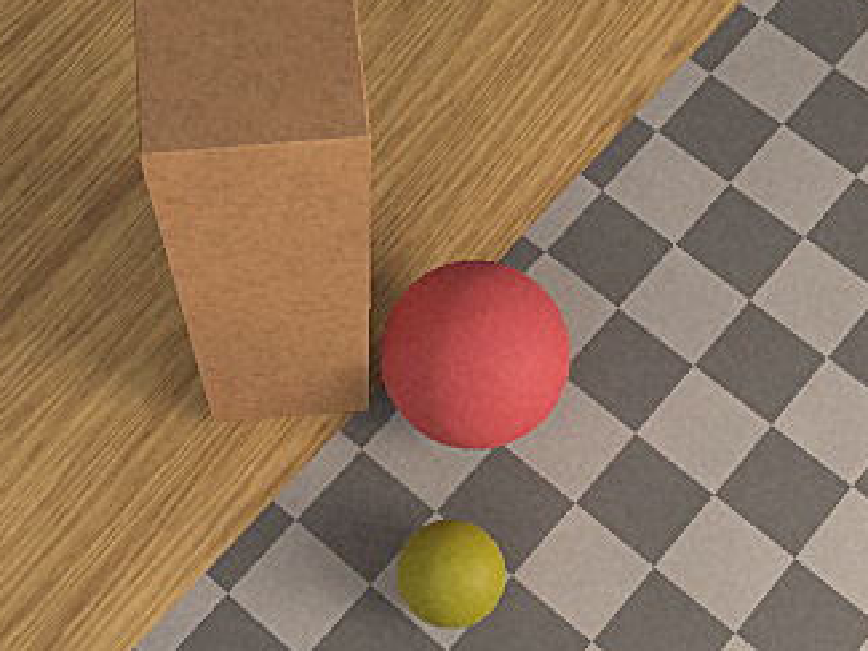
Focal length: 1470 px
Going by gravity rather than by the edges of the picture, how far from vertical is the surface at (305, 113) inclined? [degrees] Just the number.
90
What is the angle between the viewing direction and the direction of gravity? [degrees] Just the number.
23
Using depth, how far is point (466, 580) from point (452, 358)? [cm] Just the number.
7.8
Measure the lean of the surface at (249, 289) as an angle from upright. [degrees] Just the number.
0
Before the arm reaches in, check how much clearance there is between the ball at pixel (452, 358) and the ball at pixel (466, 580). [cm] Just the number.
2.7
